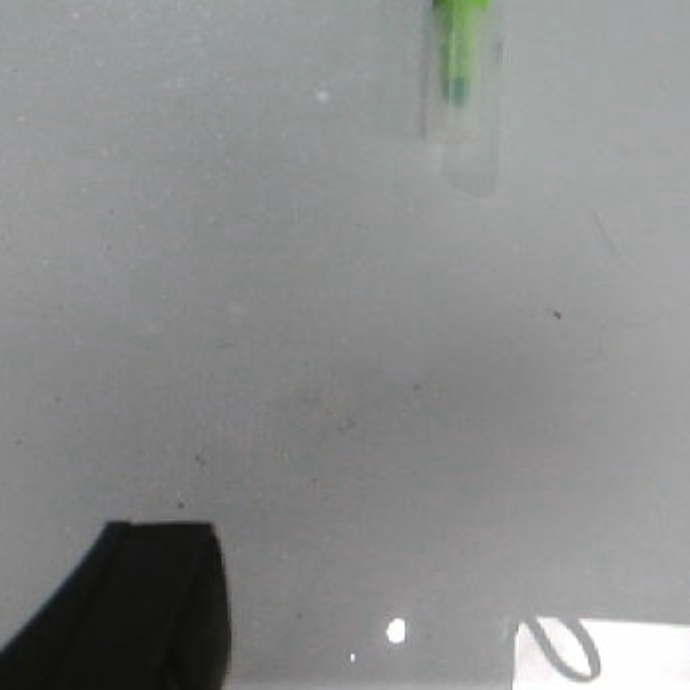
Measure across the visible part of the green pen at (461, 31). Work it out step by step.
Actual size ≈ 1.9 cm
Edges: (431, 30), (497, 33)
Size in pixels = √((497 - 431)² + (33 - 30)²) = 66 px
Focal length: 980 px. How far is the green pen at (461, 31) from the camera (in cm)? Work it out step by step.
Distance from the camera = focal length · actual size / size in pixels = 980 · 1.9 / 66 = 28.2 cm
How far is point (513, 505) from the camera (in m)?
0.269
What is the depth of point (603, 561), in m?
0.267
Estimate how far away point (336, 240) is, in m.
0.277
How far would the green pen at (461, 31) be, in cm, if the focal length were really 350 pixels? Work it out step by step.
Distance from the camera = focal length · actual size / size in pixels = 350 · 1.9 / 66 = 10.1 cm
